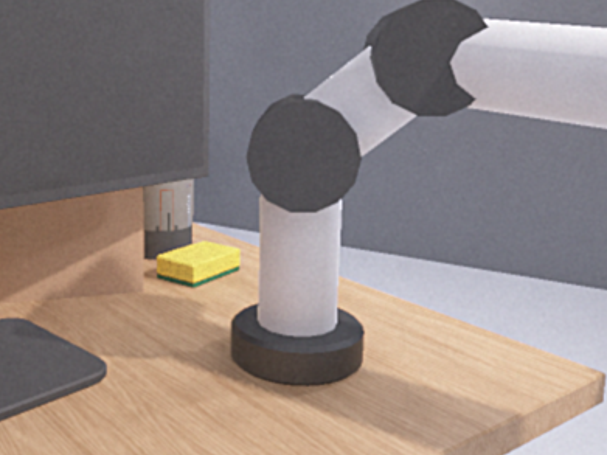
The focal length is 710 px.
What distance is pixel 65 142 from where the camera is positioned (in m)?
0.603

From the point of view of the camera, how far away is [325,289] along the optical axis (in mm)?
614

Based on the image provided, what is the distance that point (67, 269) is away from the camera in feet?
2.510

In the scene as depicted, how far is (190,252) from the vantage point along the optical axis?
2.849ft

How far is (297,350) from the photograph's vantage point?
23.35 inches

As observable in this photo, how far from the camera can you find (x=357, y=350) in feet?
2.047

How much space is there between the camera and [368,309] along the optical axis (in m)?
0.788

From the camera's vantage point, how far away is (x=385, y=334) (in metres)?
0.723
